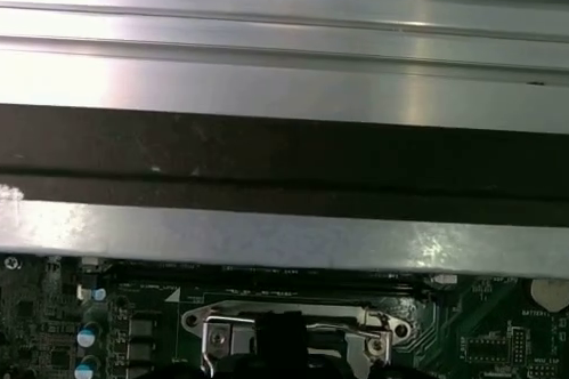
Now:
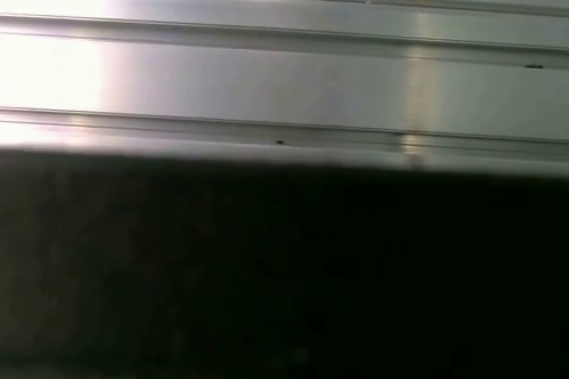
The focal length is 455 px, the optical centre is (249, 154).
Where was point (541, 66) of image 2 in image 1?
[542, 83]
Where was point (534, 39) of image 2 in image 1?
[537, 61]
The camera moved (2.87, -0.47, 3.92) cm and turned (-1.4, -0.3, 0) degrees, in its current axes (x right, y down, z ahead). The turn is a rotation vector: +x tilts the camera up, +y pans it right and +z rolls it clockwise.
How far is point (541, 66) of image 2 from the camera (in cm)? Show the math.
Same point in image 1: (542, 83)
Lens distortion: small
Corrected for the turn = (542, 83) rotated by (1.4, 0.3, 0) degrees = (547, 71)
Shift in x = 547 − 541 = 6 px, too small to triangulate
Depth ≈ 19.5 cm
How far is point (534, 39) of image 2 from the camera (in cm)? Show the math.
Same point in image 1: (537, 61)
Lens distortion: small
Corrected for the turn = (537, 61) rotated by (1.4, 0.3, 0) degrees = (542, 49)
Shift in y = 49 − 39 = 10 px
Pixels from centre = 49 − 154 = -105 px
Depth = (focal length × move down − pixels from centre × move ahead) / shift = (455 × (-0.47) − (-105) × 3.92) / 10 = (-213.85 − (-411.6)) / 10 = 197.75 / 10 = 19.8 cm
